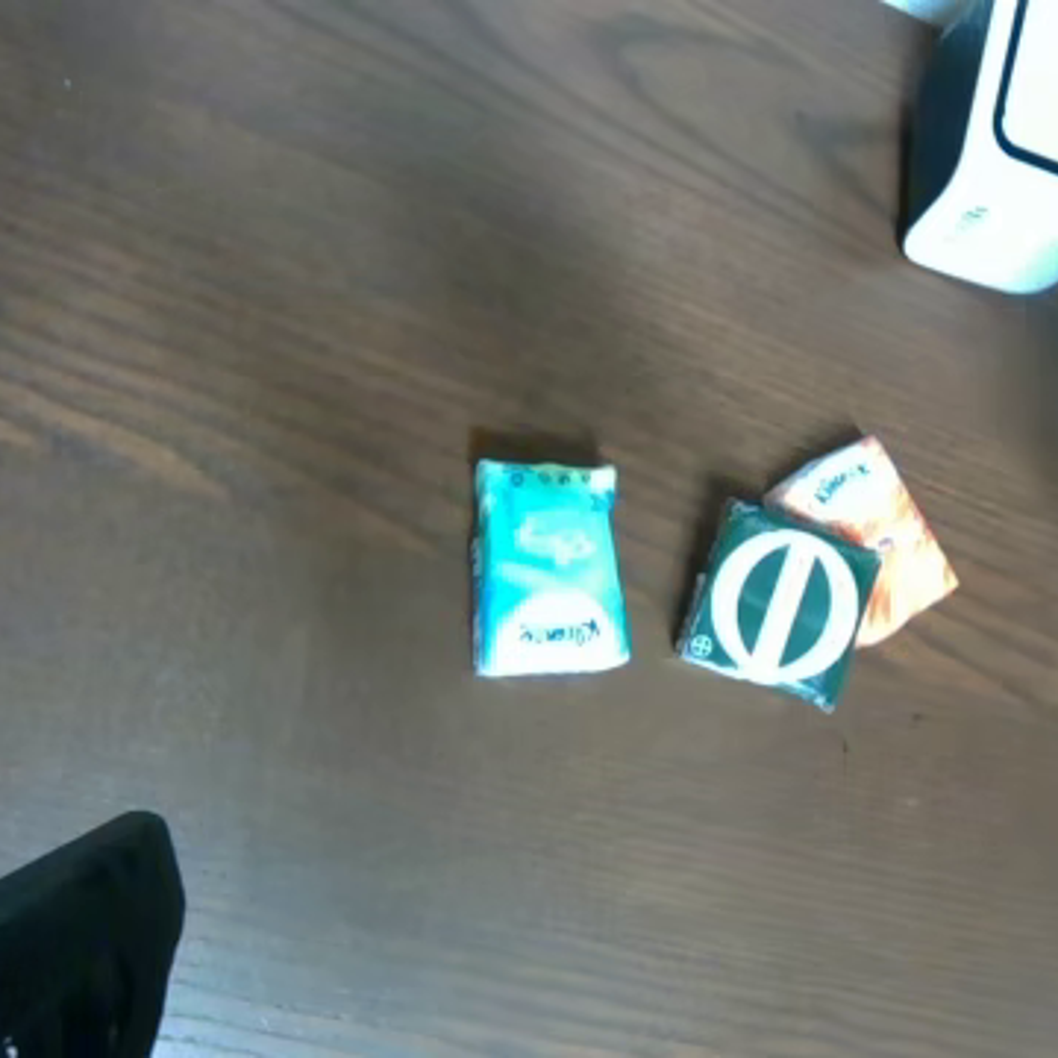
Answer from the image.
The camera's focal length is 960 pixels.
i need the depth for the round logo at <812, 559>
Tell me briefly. It's 0.360 m away.
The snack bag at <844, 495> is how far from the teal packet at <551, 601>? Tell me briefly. That's roughly 0.134 m.
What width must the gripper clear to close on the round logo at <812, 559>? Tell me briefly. Close to 0.056 m.
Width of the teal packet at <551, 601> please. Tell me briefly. 0.049 m wide.
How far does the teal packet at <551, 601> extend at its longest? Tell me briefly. close to 0.072 m
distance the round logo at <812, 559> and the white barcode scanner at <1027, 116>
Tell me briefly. About 0.227 m.
